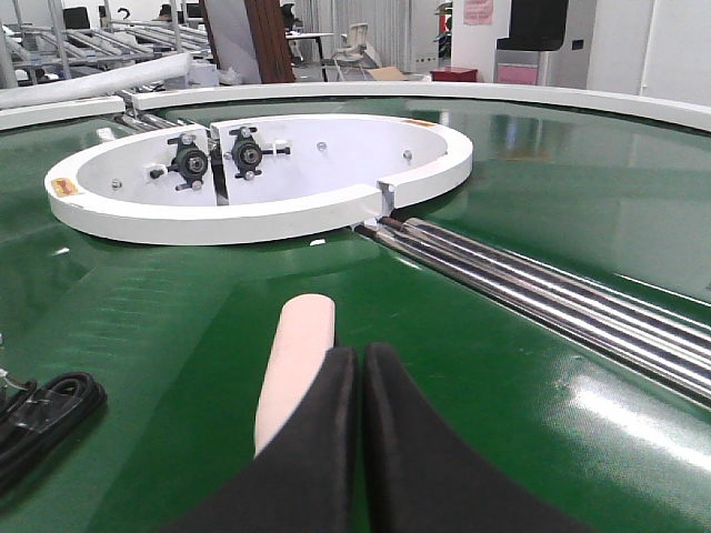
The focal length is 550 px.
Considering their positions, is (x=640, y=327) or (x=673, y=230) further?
(x=673, y=230)

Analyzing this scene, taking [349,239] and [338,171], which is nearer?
[349,239]

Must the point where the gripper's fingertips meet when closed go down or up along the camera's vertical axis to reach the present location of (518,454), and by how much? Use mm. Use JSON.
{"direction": "down", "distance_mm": 93}

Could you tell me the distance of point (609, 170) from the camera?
86.5 cm

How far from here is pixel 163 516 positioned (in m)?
0.299

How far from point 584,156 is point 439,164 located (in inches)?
13.33

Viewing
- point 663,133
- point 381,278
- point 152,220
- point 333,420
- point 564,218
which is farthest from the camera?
point 663,133

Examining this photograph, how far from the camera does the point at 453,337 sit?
44.5 centimetres

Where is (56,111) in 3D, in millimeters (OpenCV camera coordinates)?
(-744, -337, 1371)

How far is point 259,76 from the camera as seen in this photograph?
207.9 centimetres

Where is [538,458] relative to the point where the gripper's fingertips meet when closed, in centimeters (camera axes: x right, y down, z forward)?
(10.7, 9.4, 20.5)

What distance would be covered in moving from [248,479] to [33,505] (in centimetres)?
31.4

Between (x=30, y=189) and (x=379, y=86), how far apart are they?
1.079 metres

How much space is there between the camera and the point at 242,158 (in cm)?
111.4

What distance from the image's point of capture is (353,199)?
25.78 inches

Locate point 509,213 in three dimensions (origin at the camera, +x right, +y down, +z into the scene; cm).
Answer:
(19.7, -4.3, 70.8)

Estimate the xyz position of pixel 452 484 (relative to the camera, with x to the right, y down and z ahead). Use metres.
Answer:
(0.012, 0.029, 0.068)

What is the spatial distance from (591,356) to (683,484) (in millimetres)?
122

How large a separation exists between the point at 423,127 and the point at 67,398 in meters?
0.793

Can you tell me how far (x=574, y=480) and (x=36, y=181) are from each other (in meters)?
0.902

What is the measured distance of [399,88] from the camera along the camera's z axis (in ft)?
5.406

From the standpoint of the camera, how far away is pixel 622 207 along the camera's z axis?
2.334ft

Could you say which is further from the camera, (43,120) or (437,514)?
(43,120)

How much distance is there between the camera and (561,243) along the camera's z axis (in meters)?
0.614

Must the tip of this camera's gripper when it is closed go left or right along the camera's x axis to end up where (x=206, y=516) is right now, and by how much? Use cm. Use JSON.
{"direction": "left", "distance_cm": 1.7}

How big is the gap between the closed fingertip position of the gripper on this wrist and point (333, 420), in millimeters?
34

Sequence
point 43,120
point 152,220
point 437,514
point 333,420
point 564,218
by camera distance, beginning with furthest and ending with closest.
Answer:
1. point 43,120
2. point 564,218
3. point 152,220
4. point 333,420
5. point 437,514
